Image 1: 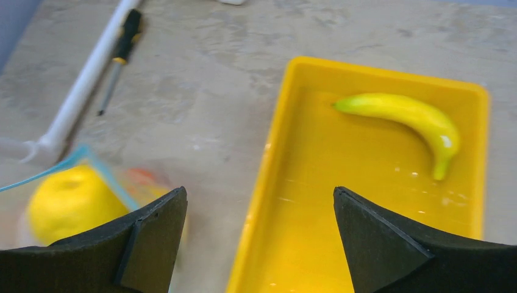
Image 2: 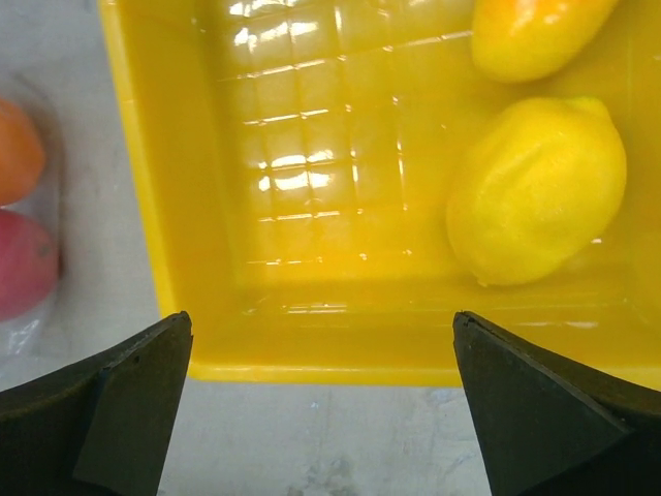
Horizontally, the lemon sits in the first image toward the left.
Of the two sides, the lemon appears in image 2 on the right.
